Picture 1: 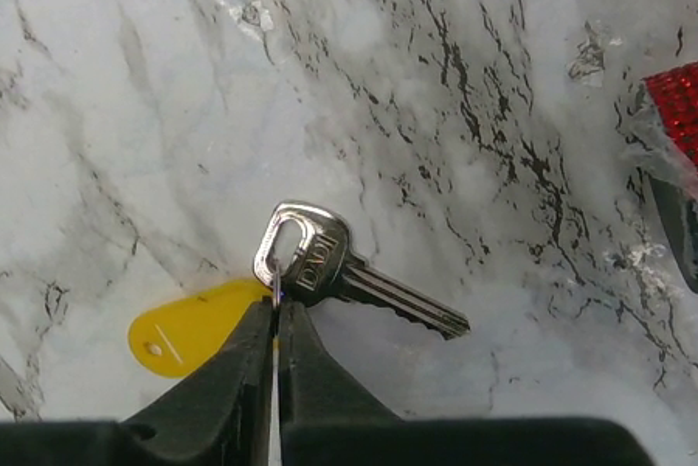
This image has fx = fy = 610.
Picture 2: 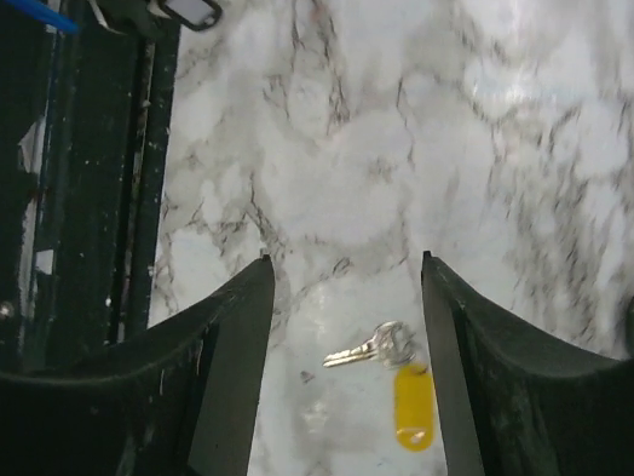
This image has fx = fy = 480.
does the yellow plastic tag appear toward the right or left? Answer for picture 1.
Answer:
Left.
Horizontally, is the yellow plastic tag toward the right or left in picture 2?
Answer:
Right.
